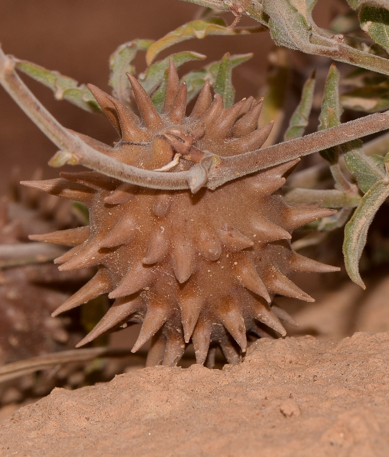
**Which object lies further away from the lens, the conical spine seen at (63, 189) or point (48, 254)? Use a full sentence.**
Measured from the camera, the farther of the conical spine seen at (63, 189) and point (48, 254) is point (48, 254).

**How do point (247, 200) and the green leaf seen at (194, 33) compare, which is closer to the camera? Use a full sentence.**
Comparing point (247, 200) with the green leaf seen at (194, 33), the nearer to the camera is point (247, 200).

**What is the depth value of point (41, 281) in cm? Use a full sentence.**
From the lens, point (41, 281) is about 17.3 cm away.

